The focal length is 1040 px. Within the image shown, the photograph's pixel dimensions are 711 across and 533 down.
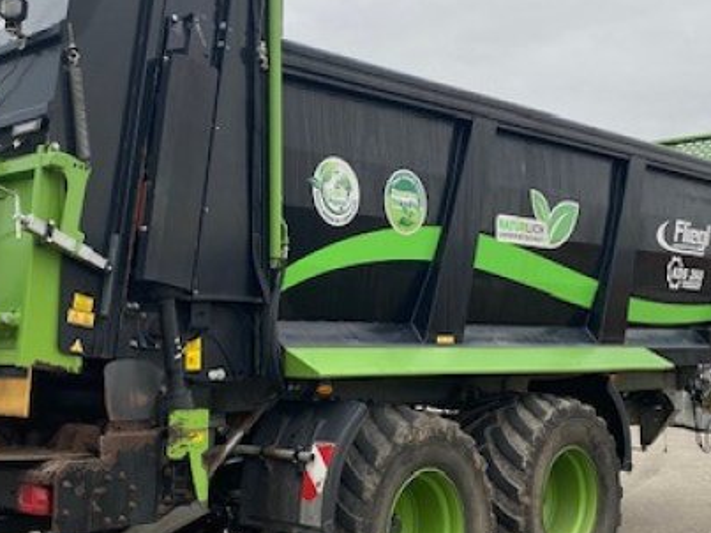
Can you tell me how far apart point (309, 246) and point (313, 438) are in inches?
42.1

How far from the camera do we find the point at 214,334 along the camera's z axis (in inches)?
202

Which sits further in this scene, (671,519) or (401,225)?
(671,519)

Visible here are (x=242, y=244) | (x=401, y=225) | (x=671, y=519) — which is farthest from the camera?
(x=671, y=519)

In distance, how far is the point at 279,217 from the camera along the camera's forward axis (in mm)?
5311

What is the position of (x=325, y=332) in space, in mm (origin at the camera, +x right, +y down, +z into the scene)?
(-170, 369, 5798)

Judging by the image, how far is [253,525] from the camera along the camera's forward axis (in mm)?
5263

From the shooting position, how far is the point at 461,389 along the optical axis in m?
6.55

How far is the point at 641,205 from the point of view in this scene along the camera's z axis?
827 centimetres

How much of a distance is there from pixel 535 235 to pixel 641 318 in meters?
1.86

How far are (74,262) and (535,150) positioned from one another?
365 cm

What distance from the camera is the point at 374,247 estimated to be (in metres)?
6.00

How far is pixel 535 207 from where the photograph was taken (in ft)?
23.5

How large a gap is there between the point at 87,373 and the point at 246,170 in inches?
51.0

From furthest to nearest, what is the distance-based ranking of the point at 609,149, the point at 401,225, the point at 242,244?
the point at 609,149
the point at 401,225
the point at 242,244

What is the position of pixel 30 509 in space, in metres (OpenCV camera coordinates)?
(-1.39, 1.04, 4.35)

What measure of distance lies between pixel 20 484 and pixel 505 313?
11.9 feet

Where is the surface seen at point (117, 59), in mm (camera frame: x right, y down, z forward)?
(-1113, -968, 4825)

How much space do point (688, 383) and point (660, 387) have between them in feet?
2.00

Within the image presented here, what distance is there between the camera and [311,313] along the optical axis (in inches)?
225

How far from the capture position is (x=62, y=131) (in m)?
4.65

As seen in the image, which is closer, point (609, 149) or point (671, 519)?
point (609, 149)

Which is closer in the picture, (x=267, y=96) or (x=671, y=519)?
(x=267, y=96)
